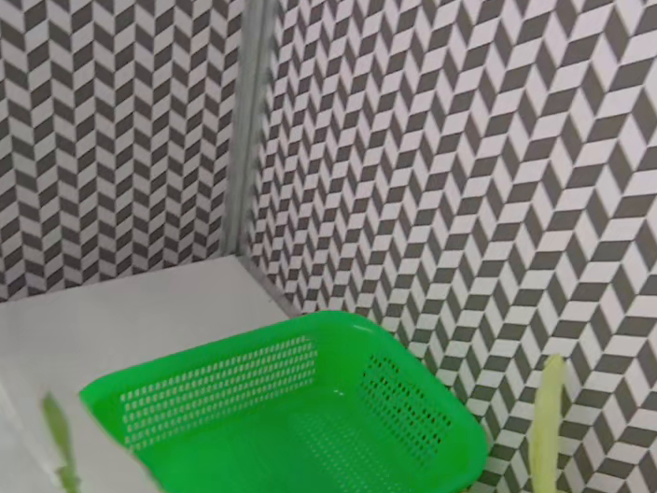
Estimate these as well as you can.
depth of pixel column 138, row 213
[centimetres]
About 89.7 centimetres.

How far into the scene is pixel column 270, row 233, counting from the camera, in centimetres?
About 92.8 centimetres.

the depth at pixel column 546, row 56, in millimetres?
About 565 millimetres.

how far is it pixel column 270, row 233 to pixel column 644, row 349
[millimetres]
About 543 millimetres.

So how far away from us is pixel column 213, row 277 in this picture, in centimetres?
About 94.7 centimetres.

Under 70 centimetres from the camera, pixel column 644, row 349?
Yep.

